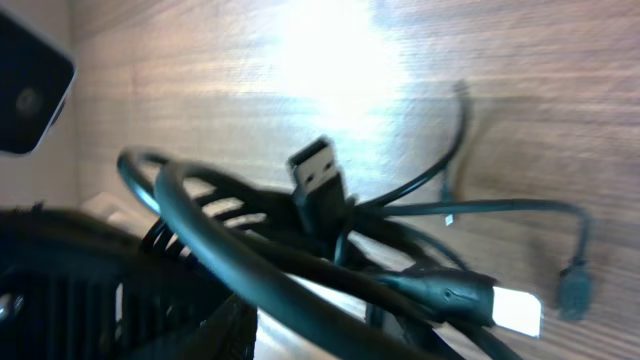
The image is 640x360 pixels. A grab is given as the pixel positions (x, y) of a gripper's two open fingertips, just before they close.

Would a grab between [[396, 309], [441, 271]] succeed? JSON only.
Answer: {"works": false, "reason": "misses"}

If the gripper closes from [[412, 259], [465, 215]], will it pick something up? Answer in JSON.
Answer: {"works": true}

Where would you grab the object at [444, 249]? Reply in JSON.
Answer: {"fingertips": [[425, 252], [456, 230]]}

